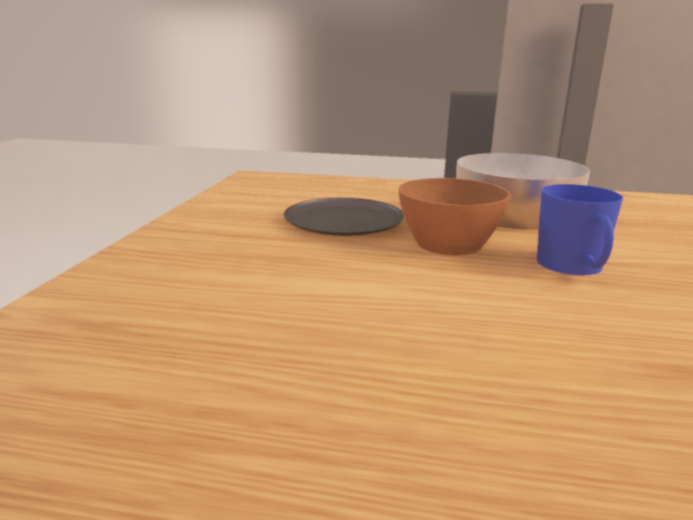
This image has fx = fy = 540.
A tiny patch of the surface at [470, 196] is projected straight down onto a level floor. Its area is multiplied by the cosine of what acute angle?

73 deg

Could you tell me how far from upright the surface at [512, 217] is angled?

29 deg

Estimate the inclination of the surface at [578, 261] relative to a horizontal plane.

85 deg

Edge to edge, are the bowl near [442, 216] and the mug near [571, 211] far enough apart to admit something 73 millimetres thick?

No

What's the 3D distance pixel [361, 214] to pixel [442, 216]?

226 millimetres

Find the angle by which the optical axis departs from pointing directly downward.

68 deg

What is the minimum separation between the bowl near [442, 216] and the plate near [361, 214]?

27 millimetres

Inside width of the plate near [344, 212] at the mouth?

187 millimetres

